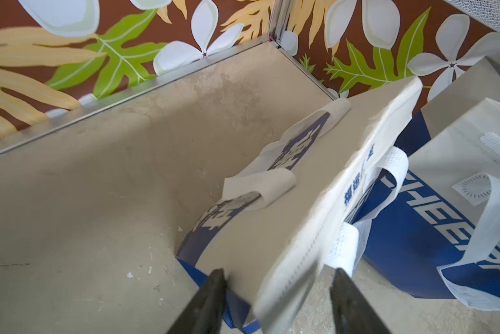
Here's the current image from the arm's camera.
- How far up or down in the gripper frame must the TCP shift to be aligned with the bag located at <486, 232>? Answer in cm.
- Go 5.0 centimetres down.
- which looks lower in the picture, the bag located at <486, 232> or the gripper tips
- The gripper tips are lower in the picture.
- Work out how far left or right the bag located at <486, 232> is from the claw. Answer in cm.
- Around 17.4 centimetres to the right.
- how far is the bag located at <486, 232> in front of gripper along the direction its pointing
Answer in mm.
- Approx. 78 millimetres.
